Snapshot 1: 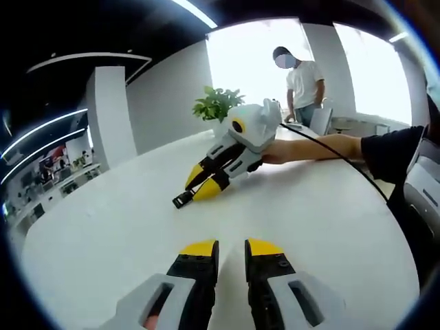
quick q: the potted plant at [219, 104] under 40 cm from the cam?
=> No
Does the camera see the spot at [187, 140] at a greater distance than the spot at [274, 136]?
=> Yes
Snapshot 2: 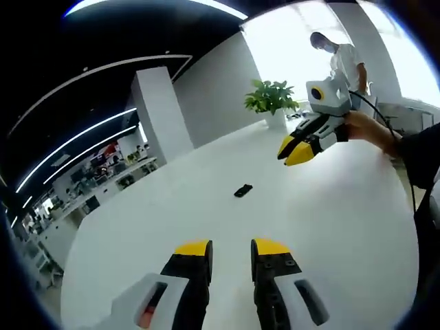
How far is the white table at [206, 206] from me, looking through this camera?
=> 31.0 cm
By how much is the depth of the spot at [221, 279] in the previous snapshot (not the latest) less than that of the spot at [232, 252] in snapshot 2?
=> 7.0 cm
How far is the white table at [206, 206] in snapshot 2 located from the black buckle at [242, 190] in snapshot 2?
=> 8.6 cm
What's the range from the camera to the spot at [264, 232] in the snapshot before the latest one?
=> 15.4 cm
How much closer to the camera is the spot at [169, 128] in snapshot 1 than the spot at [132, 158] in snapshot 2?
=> 180.0 cm
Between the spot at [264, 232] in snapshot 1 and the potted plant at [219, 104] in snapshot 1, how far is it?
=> 83.9 cm
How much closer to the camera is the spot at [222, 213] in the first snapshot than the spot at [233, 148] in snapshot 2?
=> 54.8 cm
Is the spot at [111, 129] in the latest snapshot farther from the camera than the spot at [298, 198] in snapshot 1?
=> Yes
